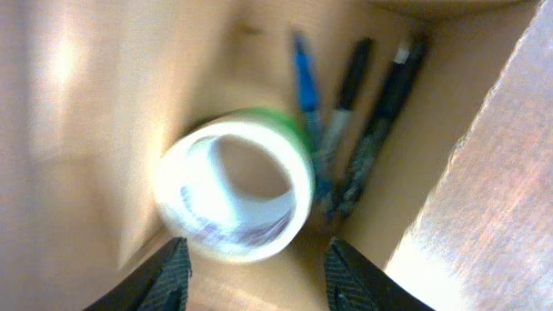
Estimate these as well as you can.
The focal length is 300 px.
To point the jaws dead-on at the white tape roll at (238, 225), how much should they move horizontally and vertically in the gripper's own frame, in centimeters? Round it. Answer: To center the white tape roll at (238, 225) on the tool axis, the gripper moves 2 centimeters to the left and 8 centimeters down.
